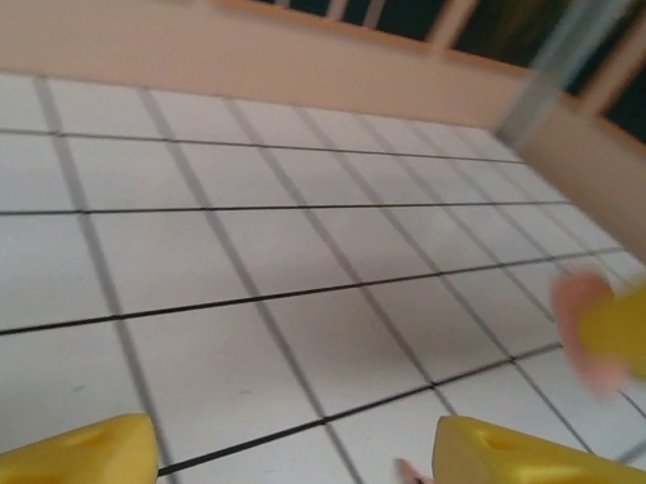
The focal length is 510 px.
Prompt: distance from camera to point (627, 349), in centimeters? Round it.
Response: 17

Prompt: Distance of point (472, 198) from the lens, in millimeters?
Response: 653

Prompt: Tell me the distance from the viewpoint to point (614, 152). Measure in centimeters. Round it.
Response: 80

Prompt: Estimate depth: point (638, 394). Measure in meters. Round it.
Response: 0.47

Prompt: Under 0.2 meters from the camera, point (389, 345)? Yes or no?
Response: No.

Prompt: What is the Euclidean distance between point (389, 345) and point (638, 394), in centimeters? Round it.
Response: 26

